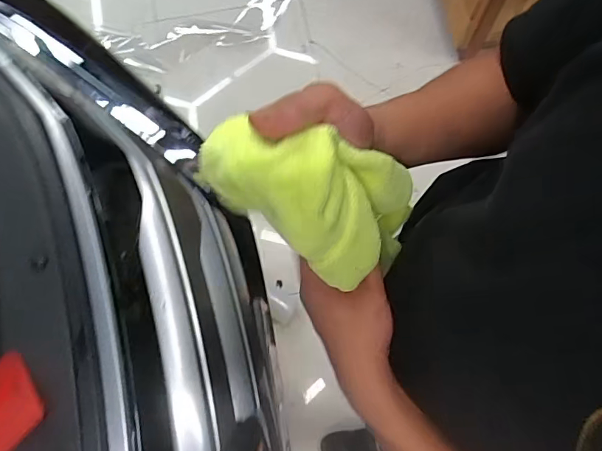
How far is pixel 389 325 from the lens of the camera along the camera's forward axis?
37.5 cm

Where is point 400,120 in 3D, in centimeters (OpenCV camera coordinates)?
(8.1, -8.6, 37.1)

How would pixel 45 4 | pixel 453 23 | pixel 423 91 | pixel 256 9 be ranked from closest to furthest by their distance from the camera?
1. pixel 423 91
2. pixel 45 4
3. pixel 453 23
4. pixel 256 9

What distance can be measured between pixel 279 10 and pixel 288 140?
1.82 meters

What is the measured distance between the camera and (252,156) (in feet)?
0.83

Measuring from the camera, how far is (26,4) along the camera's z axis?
2.377ft

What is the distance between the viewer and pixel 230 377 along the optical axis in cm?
58.8

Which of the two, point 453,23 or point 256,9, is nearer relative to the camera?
point 453,23

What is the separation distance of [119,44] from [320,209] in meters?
1.76

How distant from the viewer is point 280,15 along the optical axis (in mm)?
1854

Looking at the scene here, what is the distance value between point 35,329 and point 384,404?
354 mm

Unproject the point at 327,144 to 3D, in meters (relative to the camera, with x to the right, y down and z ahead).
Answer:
(0.016, -0.048, 0.268)

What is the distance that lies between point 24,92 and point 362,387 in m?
0.52

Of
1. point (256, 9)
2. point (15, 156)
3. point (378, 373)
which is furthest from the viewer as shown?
point (256, 9)

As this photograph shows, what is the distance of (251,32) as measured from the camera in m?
1.81

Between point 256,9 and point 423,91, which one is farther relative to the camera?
point 256,9

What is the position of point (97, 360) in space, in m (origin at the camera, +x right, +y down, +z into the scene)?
(-0.215, 0.143, 0.476)

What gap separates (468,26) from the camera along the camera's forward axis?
58.64 inches

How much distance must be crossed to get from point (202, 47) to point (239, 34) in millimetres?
157

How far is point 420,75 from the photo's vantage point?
173.6cm

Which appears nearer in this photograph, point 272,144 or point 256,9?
point 272,144

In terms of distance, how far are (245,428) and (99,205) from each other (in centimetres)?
32.3

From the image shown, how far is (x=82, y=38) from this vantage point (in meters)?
0.74
